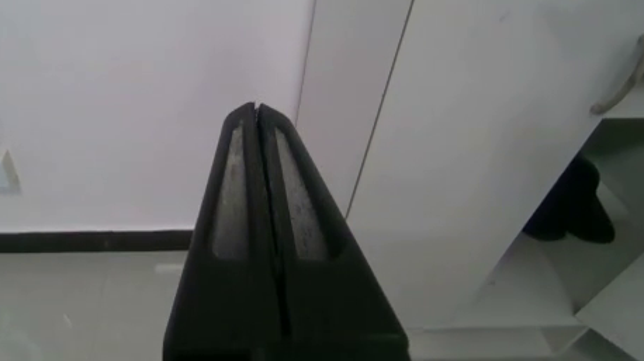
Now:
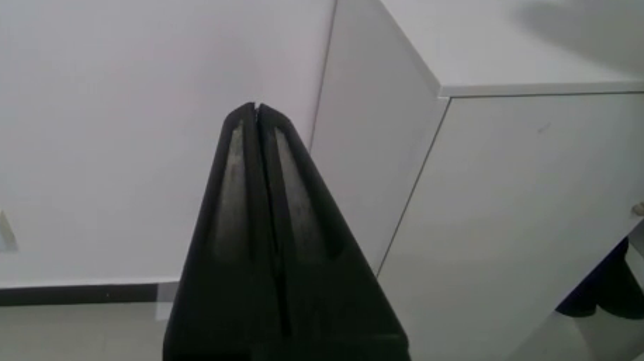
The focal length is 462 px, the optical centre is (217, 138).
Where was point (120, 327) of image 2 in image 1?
[118, 273]
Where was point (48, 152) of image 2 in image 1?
[54, 88]
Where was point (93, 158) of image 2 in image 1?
[97, 94]
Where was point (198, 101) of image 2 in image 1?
[197, 37]
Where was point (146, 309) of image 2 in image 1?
[147, 261]
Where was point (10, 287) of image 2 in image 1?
[13, 232]
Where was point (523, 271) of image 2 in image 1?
[494, 178]
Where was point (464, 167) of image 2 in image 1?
[435, 53]
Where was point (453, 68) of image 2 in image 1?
out of view
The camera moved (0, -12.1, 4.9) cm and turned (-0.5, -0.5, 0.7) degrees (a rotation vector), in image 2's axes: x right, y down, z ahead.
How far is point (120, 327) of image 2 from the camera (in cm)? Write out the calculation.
Same point in image 1: (118, 273)
Lens distortion: small
Without the rotation = (118, 273) rotated by (0.5, 0.5, -0.7) degrees = (124, 270)
Shift in y = 270 - 327 = -57 px
Pixels from centre = 270 - 138 = 132 px
Depth = (focal length · move down - pixels from centre · move ahead) / shift = (462 · (-12.1) - 132 · 4.9) / (-57) = (-5590.2 - 646.8) / (-57) = -6237 / (-57) = 109.4 cm
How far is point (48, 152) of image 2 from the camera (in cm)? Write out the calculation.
Same point in image 1: (54, 88)
Lens distortion: small
Without the rotation = (54, 88) rotated by (0.5, 0.5, -0.7) degrees = (58, 86)
Shift in y = 86 - 152 = -66 px
Pixels from centre = 86 - 138 = -52 px
Depth = (focal length · move down - pixels from centre · move ahead) / shift = (462 · (-12.1) - (-52) · 4.9) / (-66) = (-5590.2 - (-254.8)) / (-66) = -5335.4 / (-66) = 80.8 cm
